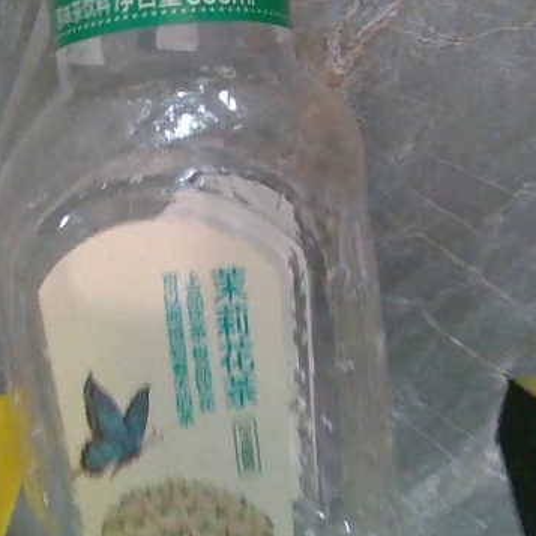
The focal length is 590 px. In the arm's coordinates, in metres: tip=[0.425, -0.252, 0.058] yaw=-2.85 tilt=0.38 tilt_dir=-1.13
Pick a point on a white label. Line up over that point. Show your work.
White label: at (167, 313)
Spot straight below the gripper: (259, 409)
Gap right in the picture ≈ -0.009 m
Gap up in the picture ≈ 0.022 m
Picture right, in the arm's axes = (cos(yaw), sin(yaw)) = (cos(-2.85), sin(-2.85)) = (-0.958, -0.287)
Picture up, in the arm's axes = (-sin(yaw), cos(yaw)) = (0.287, -0.958)
Move = gap right * picture right + gap up * picture up = -0.009 * (-0.958, -0.287) + 0.022 * (0.287, -0.958) = (0.015, -0.018) m
Goal = tip + move = (0.425, -0.252) + (0.015, -0.018) = (0.440, -0.270) m
Distance to move = sqrt(0.015^2 + (-0.018)^2) = 0.023 m
Lined up before moving (within 0.02 m)? 0.023 >= 0.02, so no
